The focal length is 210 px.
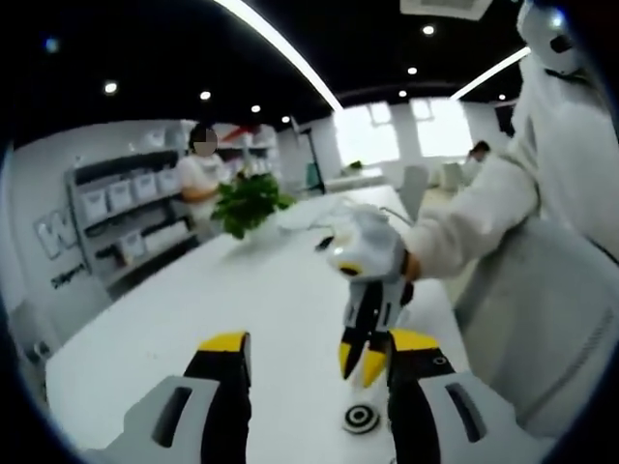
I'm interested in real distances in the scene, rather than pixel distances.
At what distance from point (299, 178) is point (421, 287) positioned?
469.0cm

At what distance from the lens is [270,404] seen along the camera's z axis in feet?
0.661

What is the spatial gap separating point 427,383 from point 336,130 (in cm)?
530.1

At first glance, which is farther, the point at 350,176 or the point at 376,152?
the point at 376,152

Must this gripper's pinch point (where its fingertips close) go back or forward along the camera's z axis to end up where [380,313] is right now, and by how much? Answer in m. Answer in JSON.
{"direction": "forward", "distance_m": 0.090}

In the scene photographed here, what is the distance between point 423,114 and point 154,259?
6.012 metres

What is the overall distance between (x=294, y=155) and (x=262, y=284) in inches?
183.49

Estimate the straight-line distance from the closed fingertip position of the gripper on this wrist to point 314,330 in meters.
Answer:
0.247

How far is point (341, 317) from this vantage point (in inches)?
13.95

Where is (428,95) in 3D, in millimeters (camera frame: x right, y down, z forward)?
(2866, -3538, 3630)

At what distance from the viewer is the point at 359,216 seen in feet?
0.666

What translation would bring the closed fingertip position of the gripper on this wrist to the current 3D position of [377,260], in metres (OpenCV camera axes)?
(0.060, -0.035, 0.082)

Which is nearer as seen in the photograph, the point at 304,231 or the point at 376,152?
the point at 304,231

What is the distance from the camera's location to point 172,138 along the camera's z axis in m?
1.971

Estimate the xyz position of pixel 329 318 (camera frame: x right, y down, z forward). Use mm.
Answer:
(28, 152, 361)

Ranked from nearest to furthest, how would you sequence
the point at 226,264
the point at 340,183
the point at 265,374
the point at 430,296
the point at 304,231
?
the point at 265,374
the point at 430,296
the point at 226,264
the point at 304,231
the point at 340,183

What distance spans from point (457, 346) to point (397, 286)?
158mm

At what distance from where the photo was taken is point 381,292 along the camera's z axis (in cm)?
23.5

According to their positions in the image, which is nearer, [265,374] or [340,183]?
[265,374]

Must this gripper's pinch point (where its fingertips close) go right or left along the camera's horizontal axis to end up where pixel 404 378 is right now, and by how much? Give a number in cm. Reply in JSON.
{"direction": "right", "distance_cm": 3.1}

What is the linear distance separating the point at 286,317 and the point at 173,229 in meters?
2.477

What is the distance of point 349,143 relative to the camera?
4.577m

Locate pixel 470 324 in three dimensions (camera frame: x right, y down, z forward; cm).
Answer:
(25.4, 14.2, 23.9)

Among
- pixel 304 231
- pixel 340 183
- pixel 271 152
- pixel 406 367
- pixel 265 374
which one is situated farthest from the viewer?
pixel 271 152

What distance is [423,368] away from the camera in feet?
0.205

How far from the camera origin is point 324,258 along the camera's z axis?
618 mm

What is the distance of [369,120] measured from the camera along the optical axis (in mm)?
4310
